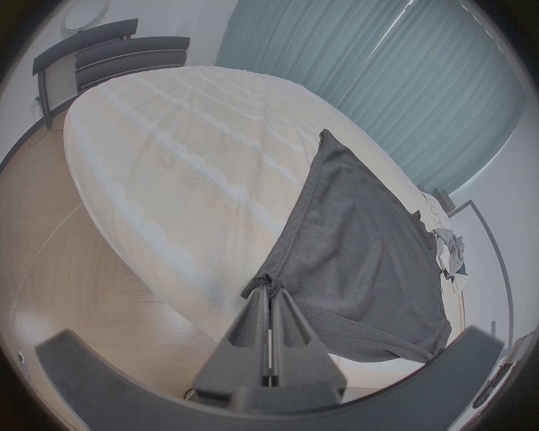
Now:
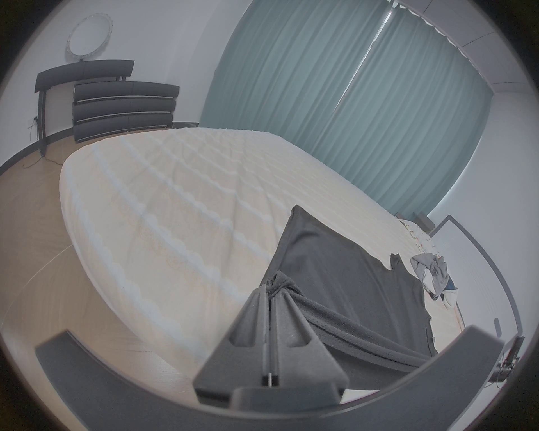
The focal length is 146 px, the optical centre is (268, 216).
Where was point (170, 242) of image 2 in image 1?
[185, 157]
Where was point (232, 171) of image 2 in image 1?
[256, 103]
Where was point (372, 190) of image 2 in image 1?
[396, 157]
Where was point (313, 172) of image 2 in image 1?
[340, 123]
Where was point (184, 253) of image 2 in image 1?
[202, 169]
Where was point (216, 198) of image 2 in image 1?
[240, 122]
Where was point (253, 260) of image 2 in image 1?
[286, 186]
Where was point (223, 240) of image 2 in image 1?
[250, 160]
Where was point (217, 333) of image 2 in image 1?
[243, 268]
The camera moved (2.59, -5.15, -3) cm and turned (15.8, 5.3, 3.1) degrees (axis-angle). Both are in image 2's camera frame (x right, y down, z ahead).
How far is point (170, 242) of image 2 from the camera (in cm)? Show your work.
In image 1: (185, 157)
Lens distortion: too large to triangulate
Depth ≈ 16.3 cm
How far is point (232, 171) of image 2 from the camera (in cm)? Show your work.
In image 1: (256, 103)
Lens distortion: too large to triangulate
Depth ≈ 36.0 cm
